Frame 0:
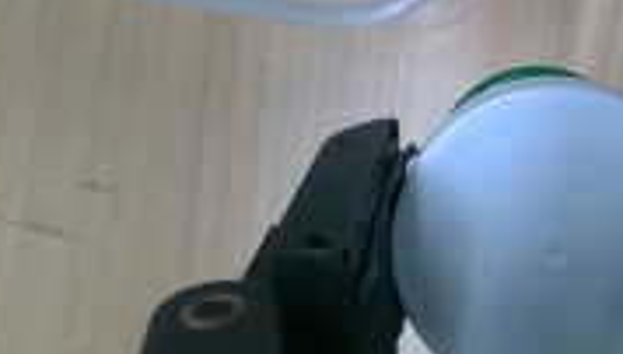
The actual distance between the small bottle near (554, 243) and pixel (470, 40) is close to eighteen centimetres.
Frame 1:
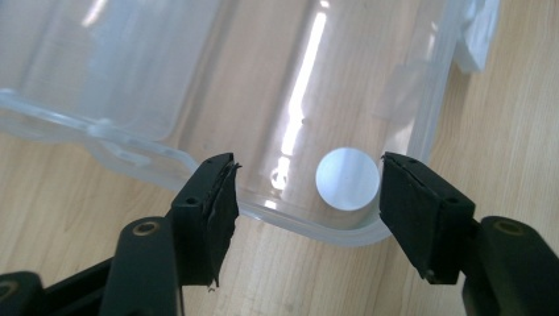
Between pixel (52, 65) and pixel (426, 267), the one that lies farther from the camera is pixel (52, 65).
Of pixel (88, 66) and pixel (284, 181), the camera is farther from pixel (88, 66).
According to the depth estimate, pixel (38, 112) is twenty-nine centimetres from the camera.
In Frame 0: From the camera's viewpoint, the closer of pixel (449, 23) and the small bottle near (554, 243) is the small bottle near (554, 243).
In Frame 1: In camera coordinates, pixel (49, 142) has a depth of twenty-nine centimetres.
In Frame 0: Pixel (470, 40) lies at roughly twenty-five centimetres from the camera.
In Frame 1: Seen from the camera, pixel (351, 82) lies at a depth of twenty-five centimetres.
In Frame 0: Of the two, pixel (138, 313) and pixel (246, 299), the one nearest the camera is pixel (246, 299).
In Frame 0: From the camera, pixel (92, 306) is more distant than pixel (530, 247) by twenty-three centimetres.
